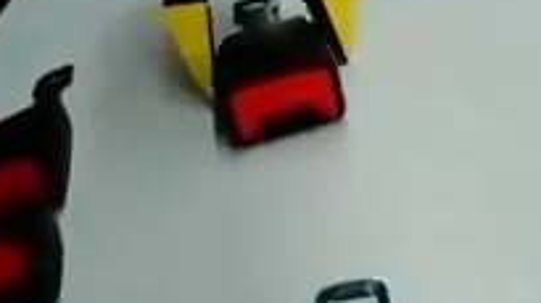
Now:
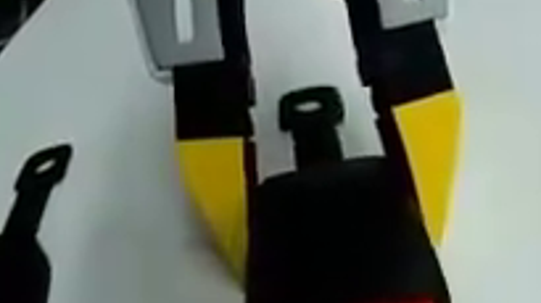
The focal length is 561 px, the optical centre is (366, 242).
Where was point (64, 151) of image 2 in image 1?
[68, 69]
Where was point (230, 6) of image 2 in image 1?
out of view
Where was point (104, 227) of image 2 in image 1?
[109, 100]
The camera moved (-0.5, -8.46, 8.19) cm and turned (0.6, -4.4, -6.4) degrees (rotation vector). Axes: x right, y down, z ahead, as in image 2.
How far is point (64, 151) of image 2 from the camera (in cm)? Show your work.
Same point in image 1: (68, 69)
Lens distortion: too large to triangulate
Estimated depth ~ 24.9 cm
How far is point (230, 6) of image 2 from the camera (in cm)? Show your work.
Same point in image 1: out of view, so can't triangulate
Estimated depth ~ 15.4 cm
